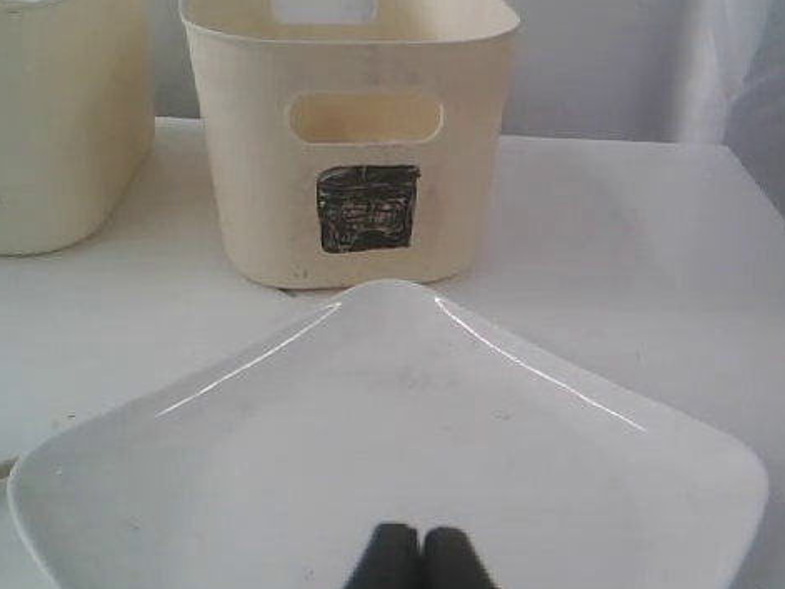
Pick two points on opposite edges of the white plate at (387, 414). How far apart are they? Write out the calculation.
True span ≈ 31.4 cm
Edge pixels: (14, 516), (767, 495)
Apparent span = √((767 − 14)² + (516 − 495)²) = 753 px
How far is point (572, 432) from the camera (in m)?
0.402
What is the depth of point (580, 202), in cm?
63.7
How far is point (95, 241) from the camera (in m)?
0.549
